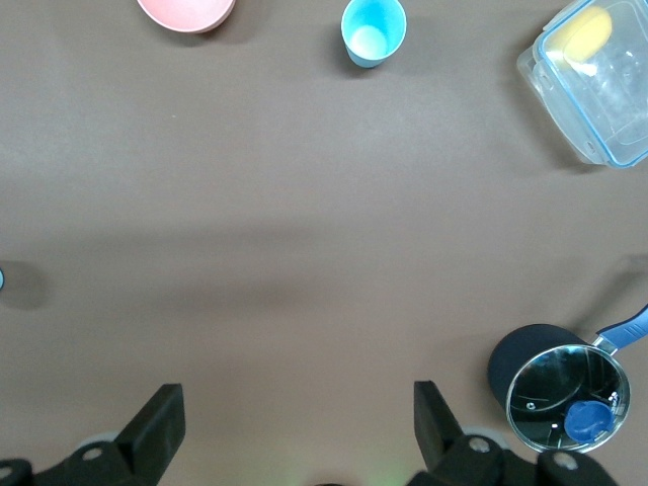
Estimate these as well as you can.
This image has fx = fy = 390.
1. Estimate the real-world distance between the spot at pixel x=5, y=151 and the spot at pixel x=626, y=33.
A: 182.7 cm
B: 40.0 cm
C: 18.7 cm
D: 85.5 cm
D
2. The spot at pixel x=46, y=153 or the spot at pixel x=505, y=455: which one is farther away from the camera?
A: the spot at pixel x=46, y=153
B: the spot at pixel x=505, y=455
A
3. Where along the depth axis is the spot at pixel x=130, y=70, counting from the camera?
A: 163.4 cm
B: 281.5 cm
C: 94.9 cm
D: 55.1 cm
D
